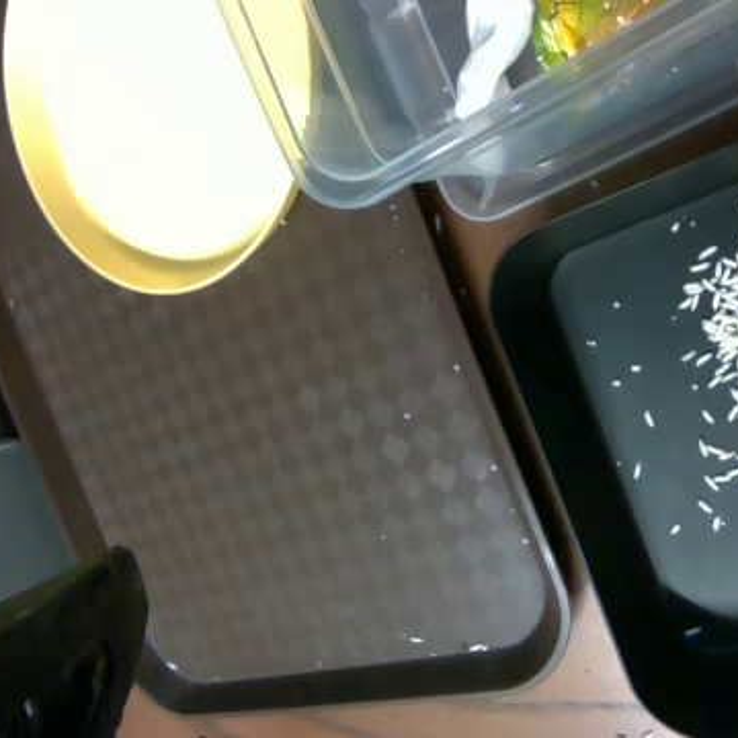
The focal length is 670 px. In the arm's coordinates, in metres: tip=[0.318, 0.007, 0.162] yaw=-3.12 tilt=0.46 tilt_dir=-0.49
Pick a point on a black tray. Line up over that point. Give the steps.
Black tray: pixel (589, 275)
Going straight down, the gripper lands at: (647, 377)
Gap right in the image ~ -0.023 m
Gap up in the image ~ 0.037 m
Image right, in the arm's axes = (cos(yaw), sin(yaw)) = (cos(-3.12), sin(-3.12)) = (-1.000, -0.022)
Image up, in the arm's axes = (-sin(yaw), cos(yaw)) = (0.022, -1.000)
Move = gap right * image right + gap up * image up = -0.023 * (-1.000, -0.022) + 0.037 * (0.022, -1.000) = (0.024, -0.036) m
Target = tip + move = (0.318, 0.007) + (0.024, -0.036) = (0.342, -0.029) m
Length of the move = sqrt(0.024**2 + (-0.036)**2) = 0.043 m
Lined up before the move (within 0.02 m)? 0.043 >= 0.02, so no
